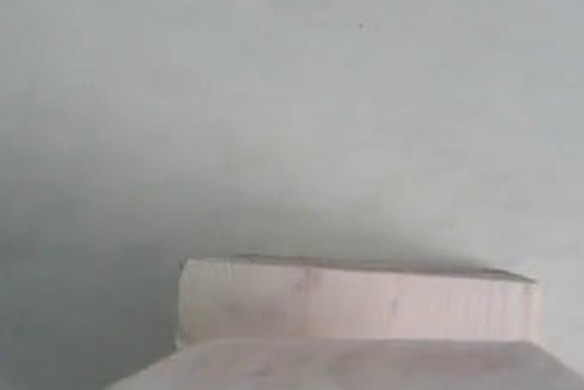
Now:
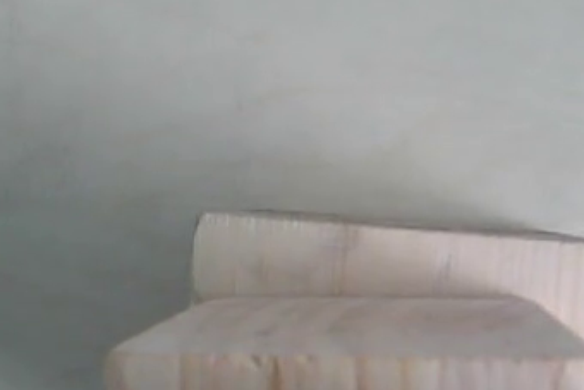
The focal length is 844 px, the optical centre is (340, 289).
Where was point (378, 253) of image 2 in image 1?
[336, 293]
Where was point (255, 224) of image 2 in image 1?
[229, 270]
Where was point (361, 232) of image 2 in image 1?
[321, 274]
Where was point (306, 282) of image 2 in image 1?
[275, 320]
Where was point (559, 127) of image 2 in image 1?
[508, 176]
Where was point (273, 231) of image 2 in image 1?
[246, 276]
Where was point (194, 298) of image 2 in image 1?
[179, 335]
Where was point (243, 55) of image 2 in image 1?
[225, 118]
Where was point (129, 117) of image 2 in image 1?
[125, 175]
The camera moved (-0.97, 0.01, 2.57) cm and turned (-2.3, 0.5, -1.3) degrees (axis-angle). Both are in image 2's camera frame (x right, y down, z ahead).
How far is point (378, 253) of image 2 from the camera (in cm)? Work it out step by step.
Same point in image 1: (336, 293)
Lens distortion: small
Corrected for the turn = (336, 293) rotated by (2.3, -0.5, 1.3) degrees = (329, 259)
Shift in x = 329 - 378 = -49 px
Pixels from centre = 329 - 340 = -11 px
Depth = (focal length * move right - pixels from centre * move ahead) / shift = (844 * (-0.97) - (-11) * 2.57) / (-49) = (-818.68 - (-28.27)) / (-49) = -790.41 / (-49) = 16.1 cm
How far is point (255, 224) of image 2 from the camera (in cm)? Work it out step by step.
Same point in image 1: (229, 270)
Lens distortion: small
Corrected for the turn = (229, 270) rotated by (2.3, -0.5, 1.3) degrees = (222, 233)
Shift in x = 222 - 255 = -33 px
Pixels from centre = 222 - 340 = -118 px
Depth = (focal length * move right - pixels from centre * move ahead) / shift = (844 * (-0.97) - (-118) * 2.57) / (-33) = (-818.68 - (-303.26)) / (-33) = -515.42 / (-33) = 15.6 cm
